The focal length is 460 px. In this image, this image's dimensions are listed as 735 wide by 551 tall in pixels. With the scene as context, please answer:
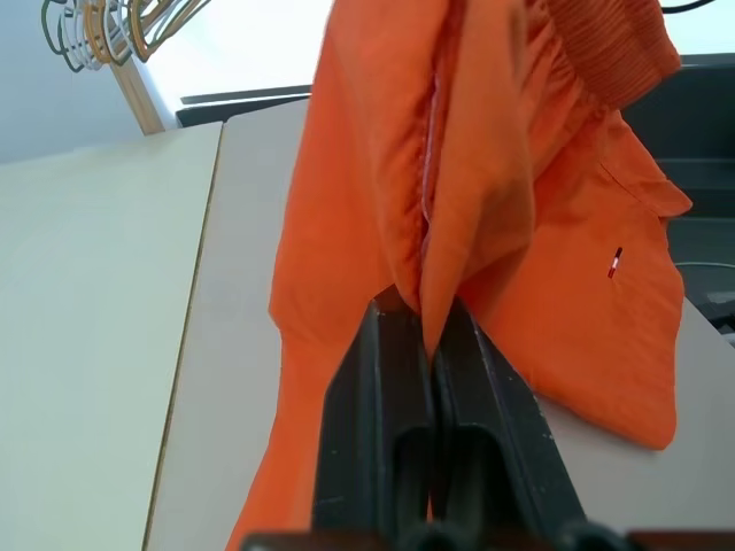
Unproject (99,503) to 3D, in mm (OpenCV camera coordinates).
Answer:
(-170, 145, 285)

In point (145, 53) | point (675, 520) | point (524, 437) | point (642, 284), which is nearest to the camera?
point (524, 437)

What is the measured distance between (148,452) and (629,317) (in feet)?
1.090

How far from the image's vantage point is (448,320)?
7.3 cm

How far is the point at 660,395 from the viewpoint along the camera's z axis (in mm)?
260

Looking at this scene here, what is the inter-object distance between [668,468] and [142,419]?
1.101ft

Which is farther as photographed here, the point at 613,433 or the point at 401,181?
the point at 613,433

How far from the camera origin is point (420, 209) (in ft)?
0.244

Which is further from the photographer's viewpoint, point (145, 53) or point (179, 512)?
point (145, 53)

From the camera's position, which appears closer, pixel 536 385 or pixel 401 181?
pixel 401 181

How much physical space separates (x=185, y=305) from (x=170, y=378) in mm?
76

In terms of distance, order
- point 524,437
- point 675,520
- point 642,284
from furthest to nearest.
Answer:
point 642,284
point 675,520
point 524,437

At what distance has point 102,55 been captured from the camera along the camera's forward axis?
51.9 cm

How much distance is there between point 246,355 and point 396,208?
30.1 cm

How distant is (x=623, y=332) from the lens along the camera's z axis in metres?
0.282

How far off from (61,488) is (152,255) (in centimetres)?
23.4

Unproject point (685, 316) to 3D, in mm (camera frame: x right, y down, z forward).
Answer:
(219, 27, 308)

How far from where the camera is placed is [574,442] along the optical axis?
0.850 ft

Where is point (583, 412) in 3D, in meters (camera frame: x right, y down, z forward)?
(0.125, 0.079, 0.259)

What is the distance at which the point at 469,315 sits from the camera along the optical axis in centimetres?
7.4

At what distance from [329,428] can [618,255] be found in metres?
0.336

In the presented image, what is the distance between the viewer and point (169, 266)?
446 millimetres

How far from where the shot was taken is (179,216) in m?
0.508
